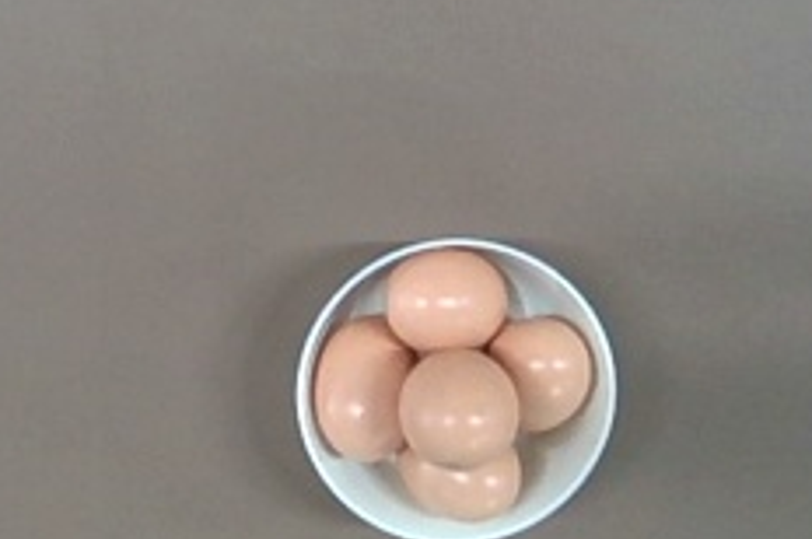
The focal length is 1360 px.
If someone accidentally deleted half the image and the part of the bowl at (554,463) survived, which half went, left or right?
left

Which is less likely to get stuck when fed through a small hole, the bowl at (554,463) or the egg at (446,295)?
the egg

